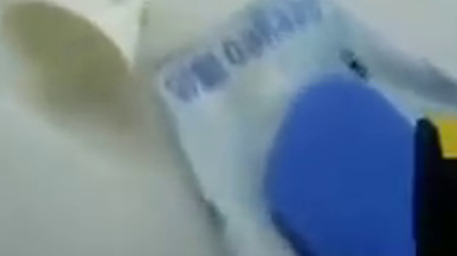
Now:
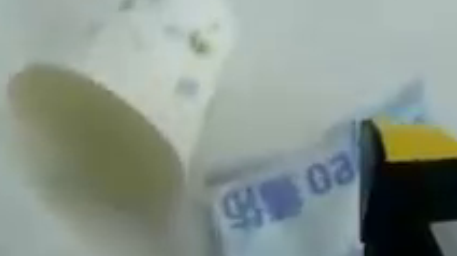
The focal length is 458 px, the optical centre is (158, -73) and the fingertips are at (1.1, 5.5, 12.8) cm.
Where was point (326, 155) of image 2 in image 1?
[237, 33]
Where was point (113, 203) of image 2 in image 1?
[80, 97]
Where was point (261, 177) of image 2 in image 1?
[190, 57]
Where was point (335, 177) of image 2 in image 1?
[248, 51]
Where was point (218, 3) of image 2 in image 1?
out of view
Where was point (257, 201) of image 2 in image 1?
[191, 77]
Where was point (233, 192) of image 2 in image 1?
[171, 73]
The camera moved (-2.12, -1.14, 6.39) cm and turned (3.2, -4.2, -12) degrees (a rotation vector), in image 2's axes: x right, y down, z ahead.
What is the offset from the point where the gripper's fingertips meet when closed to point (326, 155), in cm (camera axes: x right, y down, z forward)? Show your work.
In image 1: (237, 33)
Lens distortion: too large to triangulate
Depth by eye ~ 14.4 cm
Right of the camera ~ 6.2 cm
Down from the camera ~ 8.4 cm
Offset = (right, down, depth) - fingertips = (6.2, 8.4, 14.4) - (1.1, 5.5, 12.8) = (5.1, 2.9, 1.6) cm
Would the fingertips close on that exact spot? no
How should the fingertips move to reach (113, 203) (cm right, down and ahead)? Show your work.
In image 1: (80, 97)
Lens distortion: too large to triangulate
Depth by eye ~ 15.4 cm
Right of the camera ~ -1.7 cm
Down from the camera ~ 10.8 cm
Offset = (right, down, depth) - fingertips = (-1.7, 10.8, 15.4) - (1.1, 5.5, 12.8) = (-2.8, 5.3, 2.6) cm
Would the fingertips close on that exact spot? no
